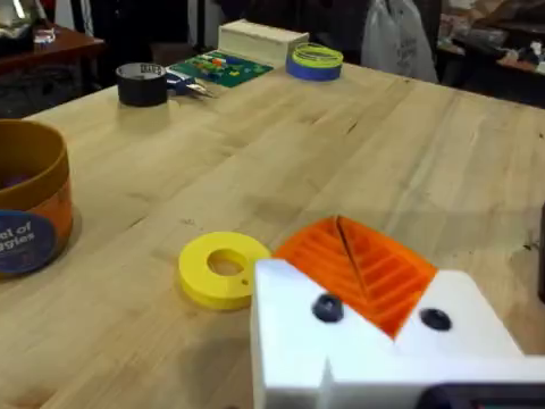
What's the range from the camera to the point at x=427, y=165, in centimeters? 61.1 cm
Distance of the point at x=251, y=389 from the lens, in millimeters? 304 mm
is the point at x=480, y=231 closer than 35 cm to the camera no
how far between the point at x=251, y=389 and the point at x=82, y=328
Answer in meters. 0.147 m
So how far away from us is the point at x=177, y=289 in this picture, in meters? 0.372 m
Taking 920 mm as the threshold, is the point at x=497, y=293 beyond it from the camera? no
